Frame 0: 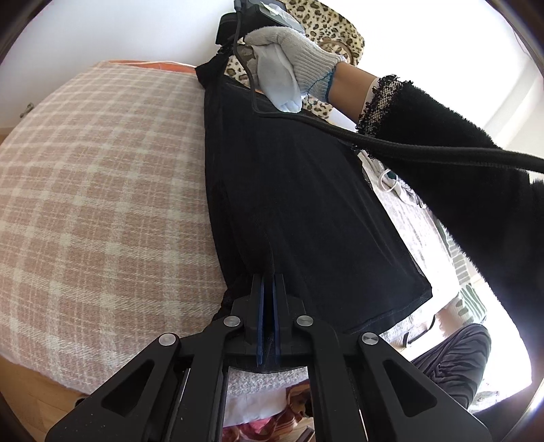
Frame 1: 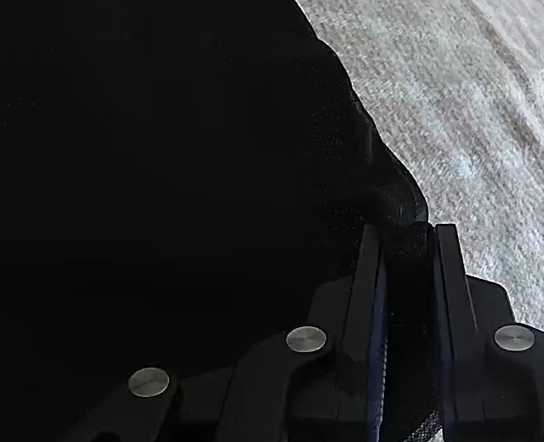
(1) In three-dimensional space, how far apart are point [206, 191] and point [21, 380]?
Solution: Roughly 6.5 cm.
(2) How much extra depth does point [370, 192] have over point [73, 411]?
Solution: Something like 4.8 cm.
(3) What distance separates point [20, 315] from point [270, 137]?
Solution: ~8.3 cm
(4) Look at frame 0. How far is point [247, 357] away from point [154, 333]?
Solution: roughly 9.1 cm
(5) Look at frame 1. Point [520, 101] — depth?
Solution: 25.4 cm or so.
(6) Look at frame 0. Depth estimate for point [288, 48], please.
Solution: Point [288, 48] sits about 17.5 cm away.
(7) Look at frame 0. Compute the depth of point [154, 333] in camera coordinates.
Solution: It's roughly 11.4 cm from the lens.
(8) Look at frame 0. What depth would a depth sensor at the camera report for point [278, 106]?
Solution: Around 23.1 cm.
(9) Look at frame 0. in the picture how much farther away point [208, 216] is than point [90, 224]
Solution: Point [208, 216] sits 7.2 cm further back.
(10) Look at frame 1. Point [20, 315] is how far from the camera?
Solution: Depth: 10.0 cm.
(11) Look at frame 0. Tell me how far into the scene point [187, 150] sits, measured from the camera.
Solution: Estimated at 23.5 cm.
